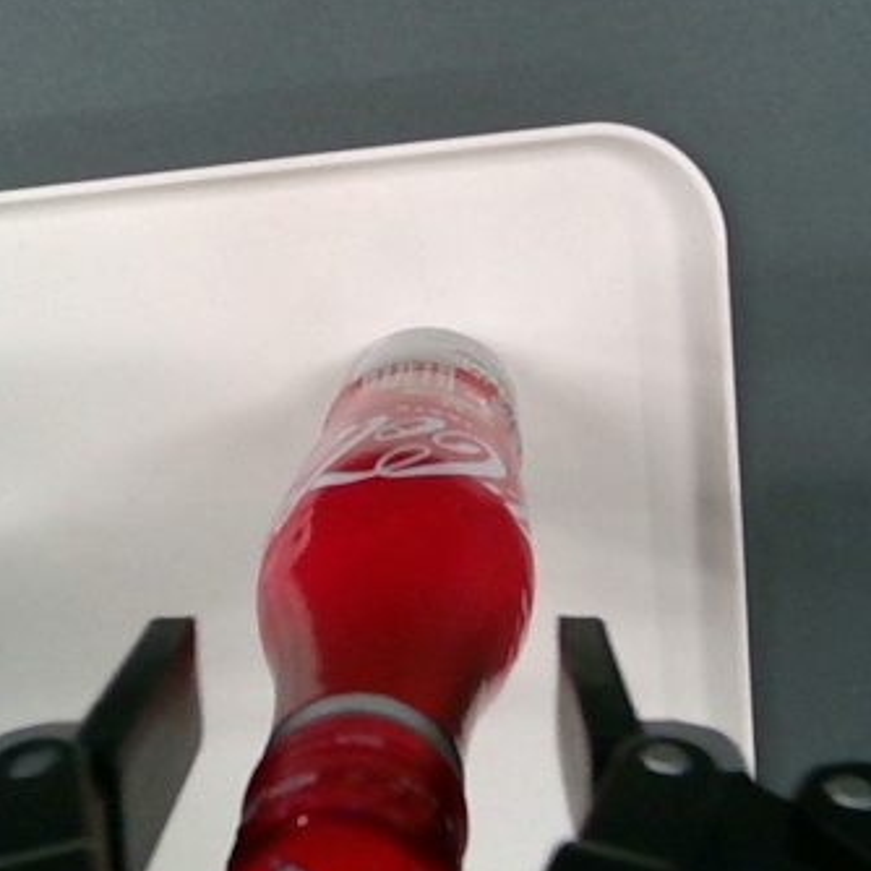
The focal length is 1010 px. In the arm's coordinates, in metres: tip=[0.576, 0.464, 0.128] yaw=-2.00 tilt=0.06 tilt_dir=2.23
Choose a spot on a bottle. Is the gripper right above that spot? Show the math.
Bottle: at (395, 577)
Where the gripper would land: (363, 664)
Error right in the image ≈ 0.005 m
Error up in the image ≈ 0.011 m
Image right, in the arm's axes = (cos(yaw), sin(yaw)) = (cos(-2.00), sin(-2.00)) = (-0.416, -0.909)
Image up, in the arm's axes = (-sin(yaw), cos(yaw)) = (0.909, -0.416)
Move = error right × image right + error up × image up = 0.005 × (-0.416, -0.909) + 0.011 × (0.909, -0.416) = (0.008, -0.009) m
New position = tip + move = (0.576, 0.464) + (0.008, -0.009) = (0.584, 0.455) m
Distance to move = √(0.008² + (-0.009)²) = 0.012 m
Lined up (within 0.02 m)? 0.012 < 0.02, so yes
